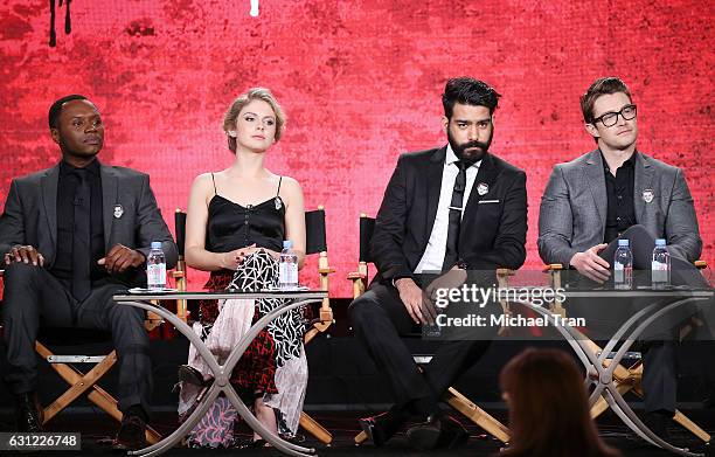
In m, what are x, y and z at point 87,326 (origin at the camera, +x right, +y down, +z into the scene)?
(-1.13, 0.41, 9.26)

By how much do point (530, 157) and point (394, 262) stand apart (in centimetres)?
297

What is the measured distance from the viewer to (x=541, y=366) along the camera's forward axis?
383 centimetres

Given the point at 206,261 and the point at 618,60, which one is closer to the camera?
the point at 206,261

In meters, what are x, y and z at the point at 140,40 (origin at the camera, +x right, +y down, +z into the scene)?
(-1.19, -1.03, 12.15)

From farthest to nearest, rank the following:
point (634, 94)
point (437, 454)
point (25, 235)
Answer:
point (634, 94), point (25, 235), point (437, 454)

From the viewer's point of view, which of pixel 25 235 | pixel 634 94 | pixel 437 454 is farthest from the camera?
pixel 634 94

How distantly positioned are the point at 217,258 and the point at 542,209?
1.54 metres

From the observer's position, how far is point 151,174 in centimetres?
1212

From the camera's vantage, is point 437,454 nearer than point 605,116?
Yes

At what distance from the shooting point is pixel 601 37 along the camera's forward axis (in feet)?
39.2

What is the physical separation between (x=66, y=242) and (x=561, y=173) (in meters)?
2.22

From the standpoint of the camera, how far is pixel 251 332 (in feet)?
26.7

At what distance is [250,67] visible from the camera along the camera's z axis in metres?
12.1

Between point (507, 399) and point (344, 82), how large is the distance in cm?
830

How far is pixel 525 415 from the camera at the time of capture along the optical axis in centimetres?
377

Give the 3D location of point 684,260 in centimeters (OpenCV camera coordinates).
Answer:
(132, 13, 893)

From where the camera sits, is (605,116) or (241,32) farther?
(241,32)

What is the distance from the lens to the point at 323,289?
902 cm

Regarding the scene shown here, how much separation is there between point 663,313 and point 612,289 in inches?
11.3

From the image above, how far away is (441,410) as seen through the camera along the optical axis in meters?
8.41

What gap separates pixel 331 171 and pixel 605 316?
11.3ft

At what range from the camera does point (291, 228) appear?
9.89m
